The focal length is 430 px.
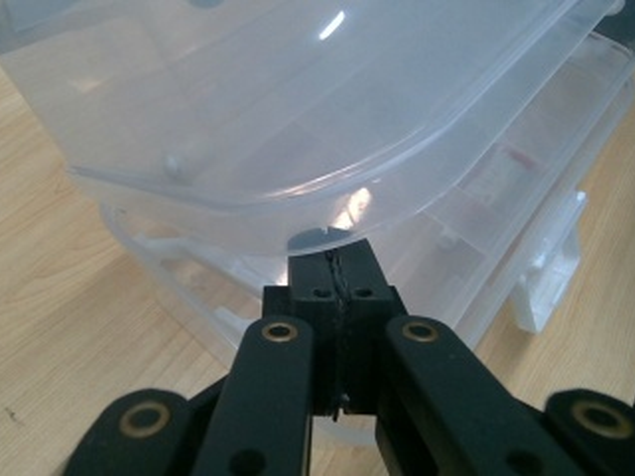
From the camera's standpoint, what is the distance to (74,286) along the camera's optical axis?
0.283 metres

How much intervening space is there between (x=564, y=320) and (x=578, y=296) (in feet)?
0.082

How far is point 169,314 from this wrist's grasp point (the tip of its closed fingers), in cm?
20.1

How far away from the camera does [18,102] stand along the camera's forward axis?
359 mm

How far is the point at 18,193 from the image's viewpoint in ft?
1.028

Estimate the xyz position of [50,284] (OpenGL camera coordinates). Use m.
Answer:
(-0.185, -0.032, -0.282)

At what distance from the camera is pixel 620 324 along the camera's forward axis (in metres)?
0.320

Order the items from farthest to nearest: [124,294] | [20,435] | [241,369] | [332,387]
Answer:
[124,294]
[20,435]
[332,387]
[241,369]

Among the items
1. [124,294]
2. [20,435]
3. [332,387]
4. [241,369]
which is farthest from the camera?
[124,294]

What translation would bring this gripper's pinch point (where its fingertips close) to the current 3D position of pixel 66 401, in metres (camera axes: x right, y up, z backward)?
(-0.152, -0.092, -0.133)

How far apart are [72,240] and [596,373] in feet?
1.223

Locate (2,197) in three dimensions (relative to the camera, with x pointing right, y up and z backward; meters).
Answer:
(-0.242, 0.031, -0.310)

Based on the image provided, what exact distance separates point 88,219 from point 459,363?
0.314 meters

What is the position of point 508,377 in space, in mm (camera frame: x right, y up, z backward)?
(123, -91, -290)

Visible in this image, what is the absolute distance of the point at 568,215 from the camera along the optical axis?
0.805 ft

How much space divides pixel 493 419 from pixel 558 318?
0.989ft

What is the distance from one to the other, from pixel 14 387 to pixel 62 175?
0.538ft

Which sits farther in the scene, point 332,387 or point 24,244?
point 24,244

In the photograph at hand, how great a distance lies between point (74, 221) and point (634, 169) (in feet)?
1.555

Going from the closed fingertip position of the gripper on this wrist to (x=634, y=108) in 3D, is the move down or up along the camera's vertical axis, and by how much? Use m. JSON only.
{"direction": "up", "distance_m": 0.136}

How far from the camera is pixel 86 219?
1.019 ft

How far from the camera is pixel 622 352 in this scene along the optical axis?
12.17 inches

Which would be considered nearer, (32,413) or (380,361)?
(380,361)

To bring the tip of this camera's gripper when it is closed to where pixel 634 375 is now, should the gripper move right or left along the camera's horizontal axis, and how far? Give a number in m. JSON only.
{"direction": "right", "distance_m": 0.208}

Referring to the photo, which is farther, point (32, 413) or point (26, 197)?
point (26, 197)

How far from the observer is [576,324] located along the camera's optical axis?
31.6 cm

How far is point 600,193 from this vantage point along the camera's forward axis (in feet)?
1.262
